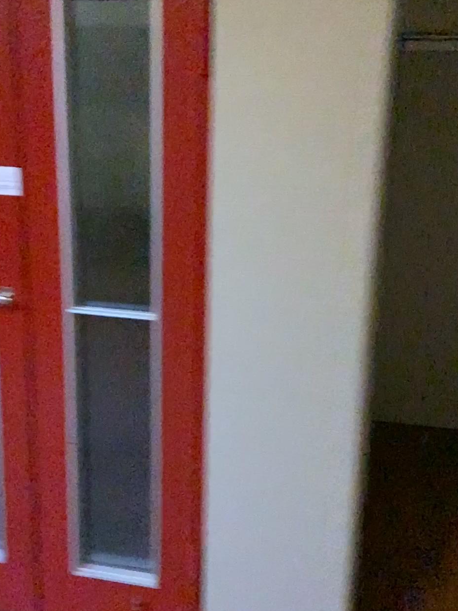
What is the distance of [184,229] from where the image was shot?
2092mm

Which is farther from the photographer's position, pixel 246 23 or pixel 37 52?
pixel 37 52

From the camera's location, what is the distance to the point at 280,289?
196 centimetres

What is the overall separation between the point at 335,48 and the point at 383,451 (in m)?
2.66

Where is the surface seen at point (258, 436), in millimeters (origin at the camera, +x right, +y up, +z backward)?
(77, -345, -2060)

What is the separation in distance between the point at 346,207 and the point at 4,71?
105 cm

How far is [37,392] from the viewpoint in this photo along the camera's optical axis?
7.88 feet

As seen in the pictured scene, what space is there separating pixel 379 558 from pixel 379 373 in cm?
150

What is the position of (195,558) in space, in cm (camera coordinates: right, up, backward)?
(-9, -71, -220)

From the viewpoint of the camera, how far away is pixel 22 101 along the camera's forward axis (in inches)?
86.8

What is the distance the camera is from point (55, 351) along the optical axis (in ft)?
7.72

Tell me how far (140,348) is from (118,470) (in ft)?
1.34

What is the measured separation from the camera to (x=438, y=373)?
170 inches

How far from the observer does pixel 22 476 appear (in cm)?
248

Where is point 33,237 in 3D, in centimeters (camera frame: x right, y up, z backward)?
(-57, 20, -229)

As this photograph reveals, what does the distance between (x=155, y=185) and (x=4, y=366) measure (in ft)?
2.46

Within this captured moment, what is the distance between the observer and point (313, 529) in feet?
6.84

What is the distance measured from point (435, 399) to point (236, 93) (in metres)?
2.91

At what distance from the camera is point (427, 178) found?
4087mm
